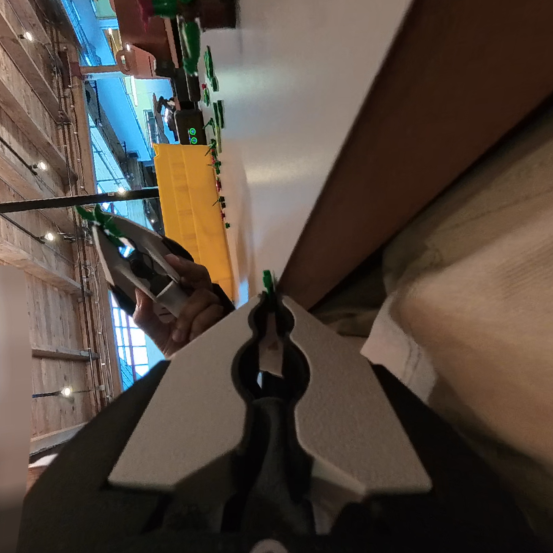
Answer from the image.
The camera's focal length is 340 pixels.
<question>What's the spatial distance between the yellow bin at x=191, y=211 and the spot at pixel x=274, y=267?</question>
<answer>About 526 millimetres</answer>
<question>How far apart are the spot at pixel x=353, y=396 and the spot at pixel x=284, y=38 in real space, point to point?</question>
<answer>About 87 millimetres</answer>
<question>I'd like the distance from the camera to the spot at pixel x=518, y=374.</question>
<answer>About 75 millimetres</answer>
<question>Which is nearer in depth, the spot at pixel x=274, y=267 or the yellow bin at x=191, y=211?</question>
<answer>The spot at pixel x=274, y=267</answer>
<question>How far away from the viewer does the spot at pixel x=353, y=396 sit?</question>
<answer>About 80 millimetres</answer>
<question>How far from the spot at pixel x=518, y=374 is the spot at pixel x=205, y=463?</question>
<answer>About 71 millimetres</answer>
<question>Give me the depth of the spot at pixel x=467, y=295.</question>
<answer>About 89 millimetres</answer>
